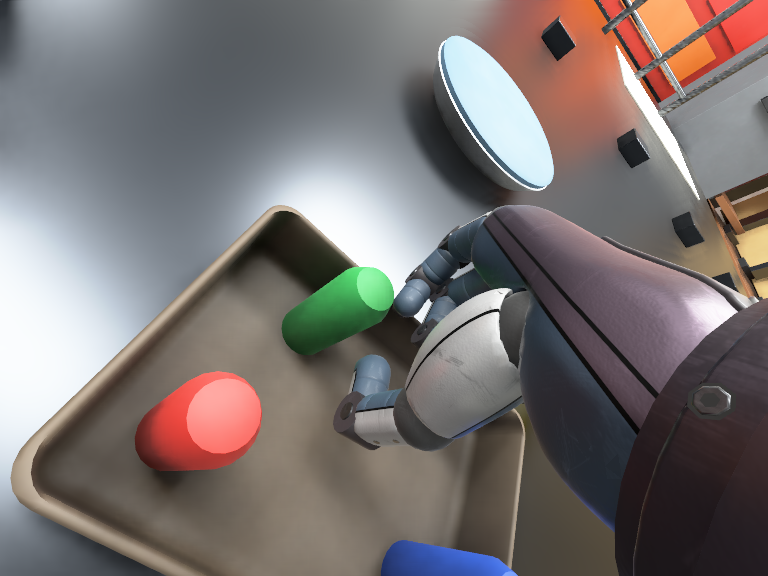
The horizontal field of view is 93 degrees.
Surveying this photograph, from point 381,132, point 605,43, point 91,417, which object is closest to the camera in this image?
point 91,417

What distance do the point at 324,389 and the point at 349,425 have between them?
0.048 metres

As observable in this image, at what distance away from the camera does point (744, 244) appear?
2426 mm

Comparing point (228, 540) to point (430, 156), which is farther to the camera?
point (430, 156)

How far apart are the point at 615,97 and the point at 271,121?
4.295ft

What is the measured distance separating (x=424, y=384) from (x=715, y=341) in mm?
55

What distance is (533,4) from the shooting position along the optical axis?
2.727 ft

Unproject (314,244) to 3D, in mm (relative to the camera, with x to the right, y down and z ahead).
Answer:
(-28, -18, 151)

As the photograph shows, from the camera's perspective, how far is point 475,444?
0.198 m

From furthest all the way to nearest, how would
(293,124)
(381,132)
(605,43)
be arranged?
(605,43), (381,132), (293,124)

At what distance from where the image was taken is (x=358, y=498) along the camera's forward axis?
0.150 m

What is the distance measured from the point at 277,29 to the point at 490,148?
169 millimetres

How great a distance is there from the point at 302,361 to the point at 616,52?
227.4 cm

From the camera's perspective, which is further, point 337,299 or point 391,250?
point 391,250

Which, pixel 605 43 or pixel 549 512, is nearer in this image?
pixel 549 512

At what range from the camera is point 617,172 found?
73.5 cm

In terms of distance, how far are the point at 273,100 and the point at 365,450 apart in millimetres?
190

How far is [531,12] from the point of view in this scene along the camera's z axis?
781 millimetres

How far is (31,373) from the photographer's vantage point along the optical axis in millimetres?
106

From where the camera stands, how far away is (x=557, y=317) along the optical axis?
0.208ft

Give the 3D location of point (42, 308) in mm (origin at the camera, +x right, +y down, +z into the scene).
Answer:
(-105, 6, 113)

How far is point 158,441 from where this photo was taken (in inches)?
3.35

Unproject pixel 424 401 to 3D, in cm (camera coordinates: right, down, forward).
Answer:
(1.0, 2.7, 8.8)
